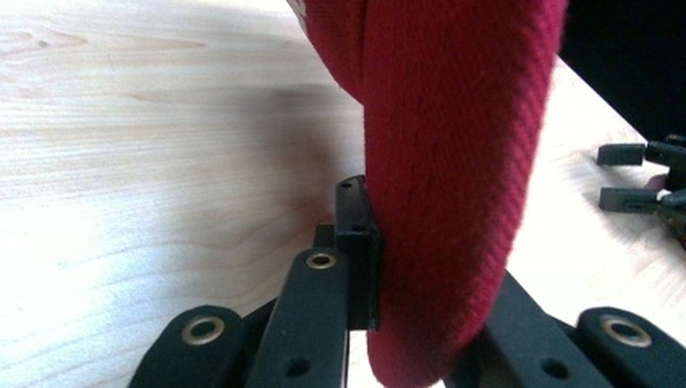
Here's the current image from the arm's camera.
Query: Determine whether the point at (453,162) is positioned at a distance of less than 2 centimeters from the camera. Answer yes or no.
Result: No
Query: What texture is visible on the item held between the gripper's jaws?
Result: It has a fine, ribbed weave with diagonal lines.
Query: At what distance from the camera does the point at (617,60) appear?
Result: 103.2 centimeters
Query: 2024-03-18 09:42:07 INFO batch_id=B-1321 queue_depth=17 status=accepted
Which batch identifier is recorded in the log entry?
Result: B-1321
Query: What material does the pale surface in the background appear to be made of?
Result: Wood
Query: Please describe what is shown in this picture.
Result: A black robotic gripper is holding a piece of red fabric above a light wooden surface, with part of another dark gripper-like device visible at the right.
Query: What distance separates the point at (20,311) from the camera?
Result: 12.7 centimeters
Query: What's the camera depth reading for the point at (102,338)?
Result: 13.2 centimeters
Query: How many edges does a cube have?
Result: A cube has twelve edges.
